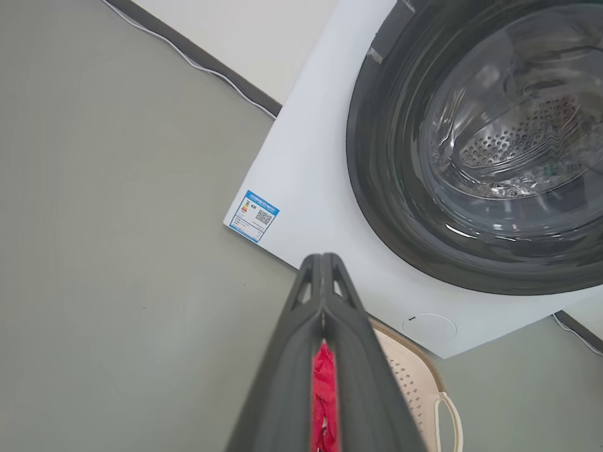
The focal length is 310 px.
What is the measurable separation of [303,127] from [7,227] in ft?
1.326

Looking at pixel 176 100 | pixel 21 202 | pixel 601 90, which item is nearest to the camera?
pixel 601 90

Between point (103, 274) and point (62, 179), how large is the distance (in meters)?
0.168

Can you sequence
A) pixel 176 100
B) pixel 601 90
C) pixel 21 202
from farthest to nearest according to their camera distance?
pixel 176 100 → pixel 21 202 → pixel 601 90

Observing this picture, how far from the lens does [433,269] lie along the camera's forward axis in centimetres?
48.4

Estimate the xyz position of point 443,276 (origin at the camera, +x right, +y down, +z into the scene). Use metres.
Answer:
(0.235, 0.084, 0.485)

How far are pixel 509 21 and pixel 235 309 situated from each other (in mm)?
527

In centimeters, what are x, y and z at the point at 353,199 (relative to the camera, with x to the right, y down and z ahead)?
(8.3, -4.3, 47.9)

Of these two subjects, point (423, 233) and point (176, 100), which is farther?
point (176, 100)

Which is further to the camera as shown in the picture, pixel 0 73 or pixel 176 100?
pixel 176 100

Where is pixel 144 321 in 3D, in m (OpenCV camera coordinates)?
(-0.217, 0.132, 0.431)

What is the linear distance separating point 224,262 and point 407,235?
1.056 feet

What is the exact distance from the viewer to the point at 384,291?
0.574m

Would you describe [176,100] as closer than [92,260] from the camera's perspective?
No

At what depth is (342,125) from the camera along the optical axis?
42.2cm

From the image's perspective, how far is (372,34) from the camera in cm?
34.7

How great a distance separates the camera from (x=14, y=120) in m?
0.492

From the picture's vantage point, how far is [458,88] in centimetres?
35.5

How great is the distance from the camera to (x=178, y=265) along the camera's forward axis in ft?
1.663

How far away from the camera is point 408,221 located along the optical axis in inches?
18.11

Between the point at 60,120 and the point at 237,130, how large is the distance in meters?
0.369

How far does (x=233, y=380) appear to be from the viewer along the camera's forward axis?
44.8cm

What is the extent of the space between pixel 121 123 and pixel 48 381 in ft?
1.529
